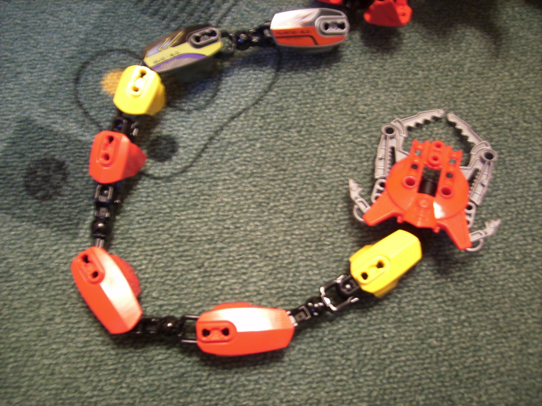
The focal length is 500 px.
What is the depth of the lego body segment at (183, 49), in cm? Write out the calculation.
Edge pixels: (143, 50), (220, 49)
Physical span ≈ 4.3 cm
Span in the image = √((220 − 143)² + (50 − 49)²) = 77 px
Distance from the camera = focal length × physical span ÷ span in the image = 500 × 4.3 ÷ 77 = 27.9 cm
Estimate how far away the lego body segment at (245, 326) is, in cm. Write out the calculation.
Edge pixels: (195, 329), (294, 329)
Physical span ≈ 4.8 cm
Span in the image = 294 − 195 = 99 px
Distance from the camera = focal length × physical span ÷ span in the image = 500 × 4.8 ÷ 99 = 24.2 cm
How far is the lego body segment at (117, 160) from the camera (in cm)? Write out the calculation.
Edge pixels: (89, 157), (146, 156)
Physical span ≈ 2.9 cm
Span in the image = √((146 − 89)² + (157 − 156)²) = 57 px
Distance from the camera = focal length × physical span ÷ span in the image = 500 × 2.9 ÷ 57 = 25.4 cm
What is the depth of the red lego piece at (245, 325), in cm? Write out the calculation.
Edge pixels: (195, 331), (292, 324)
Physical span ≈ 4.7 cm
Span in the image = √((292 − 195)² + (331 − 324)²) = 97 px
Distance from the camera = focal length × physical span ÷ span in the image = 500 × 4.7 ÷ 97 = 24.2 cm
